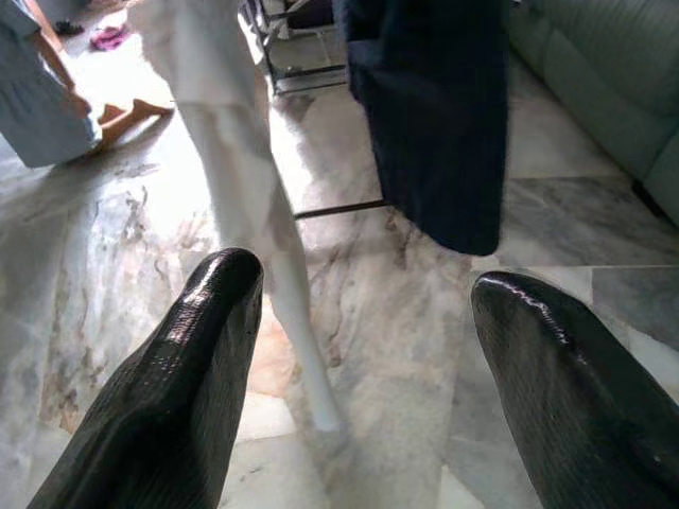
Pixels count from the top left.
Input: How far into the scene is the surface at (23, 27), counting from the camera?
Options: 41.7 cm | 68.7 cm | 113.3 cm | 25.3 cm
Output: 113.3 cm
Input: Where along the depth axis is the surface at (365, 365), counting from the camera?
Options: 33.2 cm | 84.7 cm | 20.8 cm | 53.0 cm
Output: 84.7 cm
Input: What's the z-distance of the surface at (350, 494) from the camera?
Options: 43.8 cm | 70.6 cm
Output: 70.6 cm
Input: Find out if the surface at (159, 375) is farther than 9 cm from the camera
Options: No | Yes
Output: No
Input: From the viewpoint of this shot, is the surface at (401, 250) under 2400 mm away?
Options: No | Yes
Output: Yes
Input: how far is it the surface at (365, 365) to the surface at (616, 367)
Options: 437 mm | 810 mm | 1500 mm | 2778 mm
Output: 810 mm
